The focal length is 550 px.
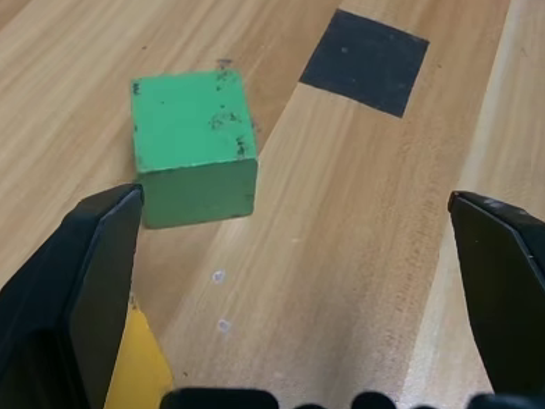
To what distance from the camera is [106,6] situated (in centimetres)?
26.7

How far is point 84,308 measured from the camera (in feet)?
0.275

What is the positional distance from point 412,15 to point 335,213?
12.8cm

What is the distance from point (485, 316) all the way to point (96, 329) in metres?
0.072

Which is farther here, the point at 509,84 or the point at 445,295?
the point at 509,84

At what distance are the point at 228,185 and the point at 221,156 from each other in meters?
0.016

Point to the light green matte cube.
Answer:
(195,150)

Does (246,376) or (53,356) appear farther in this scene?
(246,376)

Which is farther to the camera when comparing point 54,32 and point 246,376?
point 54,32

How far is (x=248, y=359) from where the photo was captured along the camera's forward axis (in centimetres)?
18.8

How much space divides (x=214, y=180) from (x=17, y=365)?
0.390 ft

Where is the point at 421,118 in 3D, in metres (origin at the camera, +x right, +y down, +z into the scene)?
(0.067, -0.039, 0.248)

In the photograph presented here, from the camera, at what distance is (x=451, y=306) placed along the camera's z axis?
0.669ft

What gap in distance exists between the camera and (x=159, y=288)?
0.651 feet

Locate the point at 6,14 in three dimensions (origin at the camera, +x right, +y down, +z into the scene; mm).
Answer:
(-129, -92, 259)

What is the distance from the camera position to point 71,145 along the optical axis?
224 millimetres

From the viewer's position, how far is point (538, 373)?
0.086 meters

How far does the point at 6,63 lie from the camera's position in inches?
9.57
